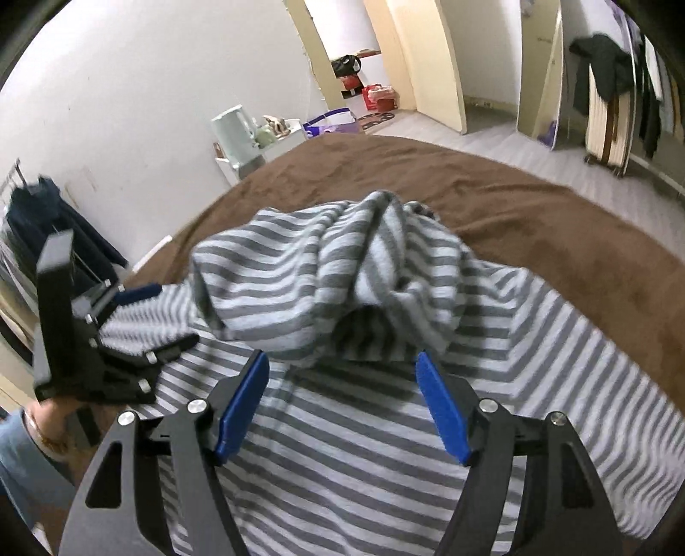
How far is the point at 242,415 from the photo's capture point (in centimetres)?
7.8

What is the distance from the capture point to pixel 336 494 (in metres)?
0.143

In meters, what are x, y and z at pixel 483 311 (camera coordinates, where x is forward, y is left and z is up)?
(0.186, -0.112, -0.020)

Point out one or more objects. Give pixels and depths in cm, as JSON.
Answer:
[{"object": "brown cover", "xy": [557, 223], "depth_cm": 21.7}, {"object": "striped garment", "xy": [364, 449], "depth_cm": 16.0}]

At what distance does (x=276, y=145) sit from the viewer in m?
1.078

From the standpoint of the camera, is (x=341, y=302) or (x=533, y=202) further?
(x=533, y=202)

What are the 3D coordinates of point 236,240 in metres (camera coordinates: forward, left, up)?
(0.207, 0.087, 0.038)

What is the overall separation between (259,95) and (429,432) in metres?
1.563

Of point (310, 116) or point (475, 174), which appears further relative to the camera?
point (310, 116)

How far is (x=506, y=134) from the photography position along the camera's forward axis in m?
1.225

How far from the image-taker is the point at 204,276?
19.6 cm

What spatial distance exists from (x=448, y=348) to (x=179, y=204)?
1436mm

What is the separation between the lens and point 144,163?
3.033 ft

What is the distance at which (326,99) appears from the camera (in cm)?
135.4

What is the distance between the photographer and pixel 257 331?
0.161 meters

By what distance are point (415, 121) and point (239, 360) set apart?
2071 mm

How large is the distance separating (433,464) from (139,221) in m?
1.508

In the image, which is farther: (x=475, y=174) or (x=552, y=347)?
(x=475, y=174)
